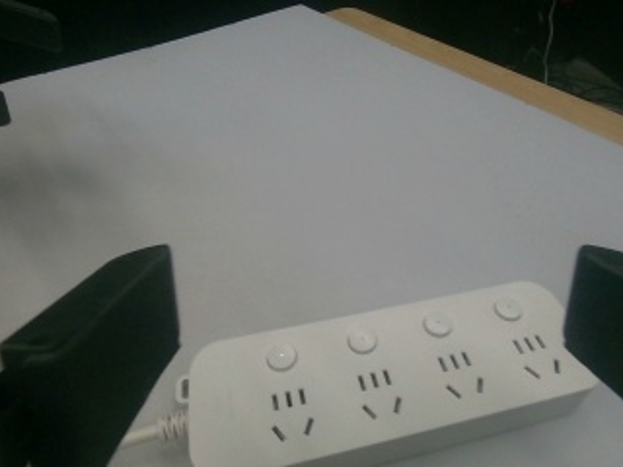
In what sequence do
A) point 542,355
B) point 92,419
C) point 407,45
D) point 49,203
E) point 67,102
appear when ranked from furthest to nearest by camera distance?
point 407,45 → point 67,102 → point 49,203 → point 542,355 → point 92,419

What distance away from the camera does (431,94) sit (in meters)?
0.474

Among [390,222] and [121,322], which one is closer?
[121,322]

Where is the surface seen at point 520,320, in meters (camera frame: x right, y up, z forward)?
(0.115, -0.047, 0.228)

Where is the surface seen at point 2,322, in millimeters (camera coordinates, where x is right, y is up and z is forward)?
(-193, -55, 268)

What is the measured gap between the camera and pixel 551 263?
11.81 inches

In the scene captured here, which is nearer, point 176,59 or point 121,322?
point 121,322

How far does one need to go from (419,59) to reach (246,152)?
0.288 m

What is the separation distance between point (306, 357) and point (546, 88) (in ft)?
1.519

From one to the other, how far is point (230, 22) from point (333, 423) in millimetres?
639

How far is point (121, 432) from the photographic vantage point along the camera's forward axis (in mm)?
71

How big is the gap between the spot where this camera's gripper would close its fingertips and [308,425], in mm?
114

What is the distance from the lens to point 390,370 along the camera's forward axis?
20.9cm

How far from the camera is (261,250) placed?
311 millimetres

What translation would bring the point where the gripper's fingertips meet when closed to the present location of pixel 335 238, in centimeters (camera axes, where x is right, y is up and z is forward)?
(0.7, 0.3, 20.7)

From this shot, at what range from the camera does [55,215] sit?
1.106 feet

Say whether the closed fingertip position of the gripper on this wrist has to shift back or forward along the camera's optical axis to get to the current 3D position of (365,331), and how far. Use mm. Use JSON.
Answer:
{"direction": "forward", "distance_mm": 111}

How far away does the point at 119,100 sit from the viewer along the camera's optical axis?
46.6 centimetres

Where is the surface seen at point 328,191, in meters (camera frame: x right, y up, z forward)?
(0.014, 0.035, 0.356)

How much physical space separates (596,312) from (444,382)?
0.136m

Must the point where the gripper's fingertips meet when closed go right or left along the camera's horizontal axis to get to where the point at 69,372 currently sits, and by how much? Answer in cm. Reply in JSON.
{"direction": "left", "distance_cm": 4.5}

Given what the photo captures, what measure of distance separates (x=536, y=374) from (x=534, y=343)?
0.018 metres

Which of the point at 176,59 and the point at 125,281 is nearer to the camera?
the point at 125,281

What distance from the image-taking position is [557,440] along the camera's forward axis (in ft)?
0.706

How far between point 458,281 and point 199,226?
0.640ft

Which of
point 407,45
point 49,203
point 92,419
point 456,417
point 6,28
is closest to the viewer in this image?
point 92,419

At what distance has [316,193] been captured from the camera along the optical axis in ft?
1.164
